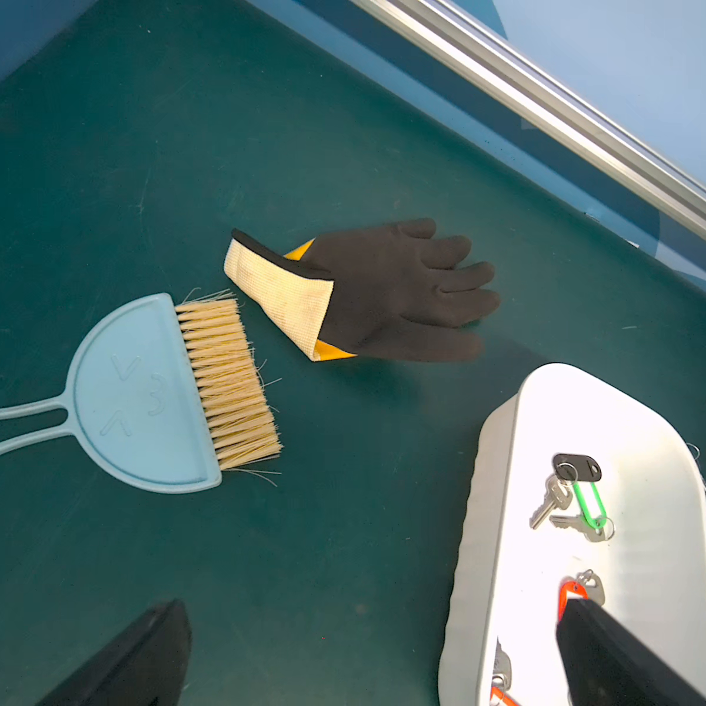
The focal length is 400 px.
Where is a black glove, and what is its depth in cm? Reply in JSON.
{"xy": [371, 292], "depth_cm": 28.8}
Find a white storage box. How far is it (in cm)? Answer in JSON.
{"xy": [567, 415], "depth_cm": 29.9}
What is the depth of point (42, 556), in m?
0.192
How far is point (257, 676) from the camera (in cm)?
20.6
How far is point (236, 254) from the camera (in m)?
0.262
